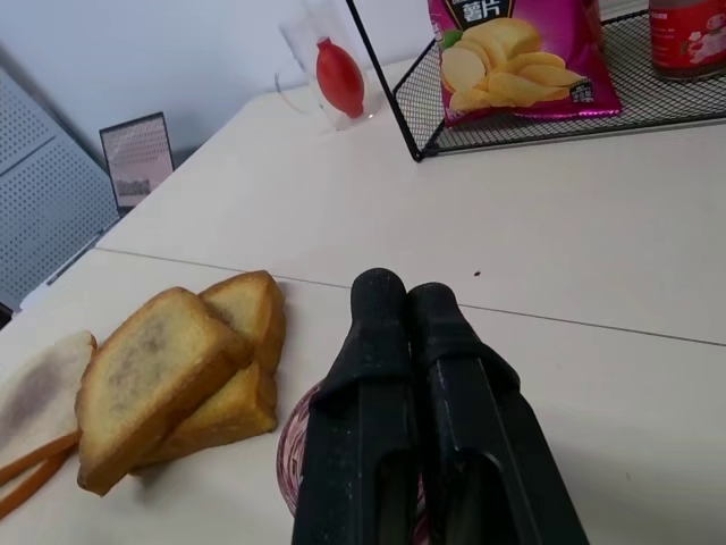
Give me the direct distance from the point at (305, 390) to the point at (566, 21). (in centimeters) Reply in plain English. The distance of the point at (305, 390) from the point at (566, 21) is about 27.9 centimetres.
Find the distance between the point at (109, 276) and the camera. (in centimeters) Reply in plain English. The point at (109, 276) has a depth from the camera of 52.1 centimetres.
So how much further back is the point at (305, 390) than the point at (638, 419), then (centimeters)? Reply in plain English. Relative to the camera, the point at (305, 390) is deeper than the point at (638, 419) by 8.6 centimetres.
From this vantage point, how far off is the point at (276, 105) (centimeters)? Reply in plain English. Measured from the camera, the point at (276, 105) is 70.2 centimetres away.
